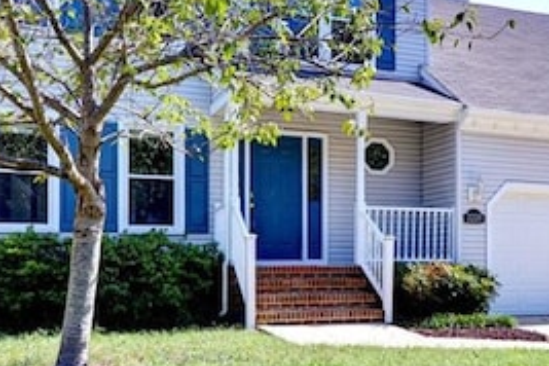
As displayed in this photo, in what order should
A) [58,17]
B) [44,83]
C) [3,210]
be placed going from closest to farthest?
[58,17] → [44,83] → [3,210]

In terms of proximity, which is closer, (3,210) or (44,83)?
(44,83)

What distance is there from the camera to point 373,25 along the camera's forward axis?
6.29 m

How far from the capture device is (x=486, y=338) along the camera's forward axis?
9.30 meters

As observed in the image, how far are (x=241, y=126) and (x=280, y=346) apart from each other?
2.34 metres

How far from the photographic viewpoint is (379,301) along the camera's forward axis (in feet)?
35.4

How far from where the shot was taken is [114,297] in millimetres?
9959

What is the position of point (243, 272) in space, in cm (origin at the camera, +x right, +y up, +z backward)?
(-36, -114, -1025)

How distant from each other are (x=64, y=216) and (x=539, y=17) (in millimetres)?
10755

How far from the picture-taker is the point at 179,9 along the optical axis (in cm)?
563

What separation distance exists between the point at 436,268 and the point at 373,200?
2.28 meters

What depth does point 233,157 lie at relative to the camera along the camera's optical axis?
11469mm

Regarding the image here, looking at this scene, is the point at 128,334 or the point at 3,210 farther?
the point at 3,210

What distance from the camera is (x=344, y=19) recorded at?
20.0ft

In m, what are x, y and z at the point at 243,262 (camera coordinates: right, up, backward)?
(-0.37, -1.02, -10.28)

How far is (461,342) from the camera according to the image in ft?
29.2

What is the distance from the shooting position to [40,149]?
11599 mm

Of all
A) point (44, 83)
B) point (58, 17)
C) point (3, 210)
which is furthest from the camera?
point (3, 210)

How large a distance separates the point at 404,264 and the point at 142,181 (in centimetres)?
397

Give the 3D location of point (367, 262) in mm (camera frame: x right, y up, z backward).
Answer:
(1356, -1152, -11395)

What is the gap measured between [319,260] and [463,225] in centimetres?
234

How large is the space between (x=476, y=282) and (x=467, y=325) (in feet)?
2.59
